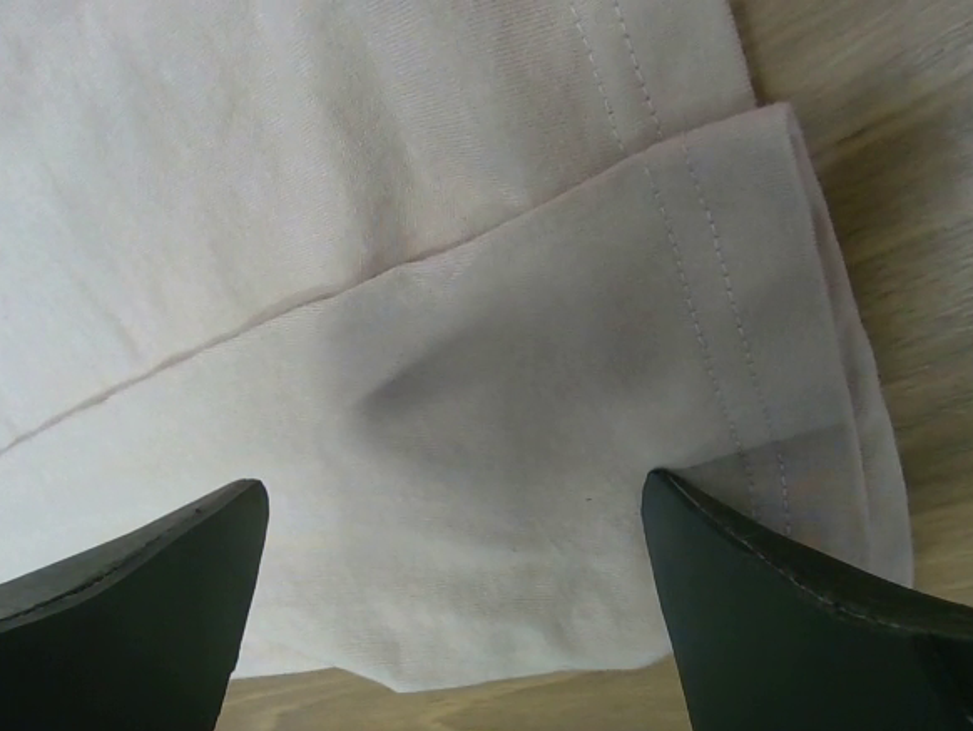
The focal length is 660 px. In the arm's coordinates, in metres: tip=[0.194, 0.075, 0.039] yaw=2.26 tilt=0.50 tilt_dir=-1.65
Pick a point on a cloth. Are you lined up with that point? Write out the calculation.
Cloth: pixel (412, 263)
Where the gripper would land: (476, 458)
Offset right in the image ≈ -0.014 m
Offset up in the image ≈ 0.047 m
Image right, in the arm's axes = (cos(yaw), sin(yaw)) = (cos(2.26), sin(2.26)) = (-0.636, 0.772)
Image up, in the arm's axes = (-sin(yaw), cos(yaw)) = (-0.772, -0.636)
Move = offset right · image right + offset up · image up = -0.014 · (-0.636, 0.772) + 0.047 · (-0.772, -0.636) = (-0.027, -0.041) m
New position = tip + move = (0.194, 0.075) + (-0.027, -0.041) = (0.167, 0.034) m
Distance to move = √((-0.027)² + (-0.041)²) = 0.049 m
Lined up (within 0.02 m)? 0.049 ≥ 0.02, so no
